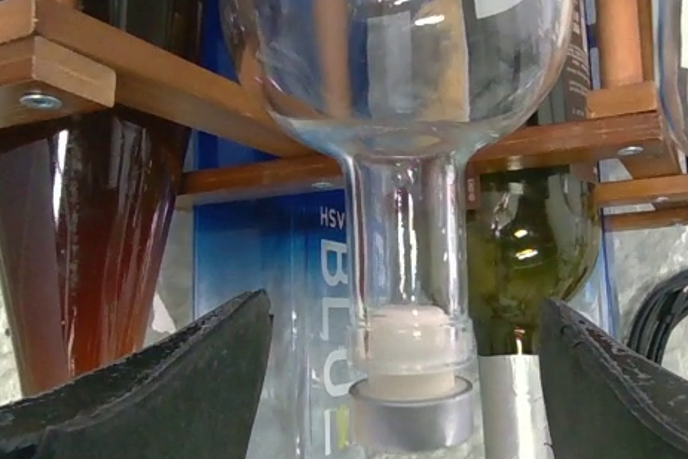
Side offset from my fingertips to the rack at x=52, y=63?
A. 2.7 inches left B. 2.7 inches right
A. 2.7 inches left
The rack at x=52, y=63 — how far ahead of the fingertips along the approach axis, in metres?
0.025 metres.
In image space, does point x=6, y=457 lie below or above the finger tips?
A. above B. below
B. below
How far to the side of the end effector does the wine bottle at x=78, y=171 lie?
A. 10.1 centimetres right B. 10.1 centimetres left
B. 10.1 centimetres left
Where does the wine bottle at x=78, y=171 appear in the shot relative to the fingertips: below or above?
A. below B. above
B. above
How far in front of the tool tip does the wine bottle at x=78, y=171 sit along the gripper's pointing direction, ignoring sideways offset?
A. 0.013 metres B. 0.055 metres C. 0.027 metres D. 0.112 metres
B. 0.055 metres
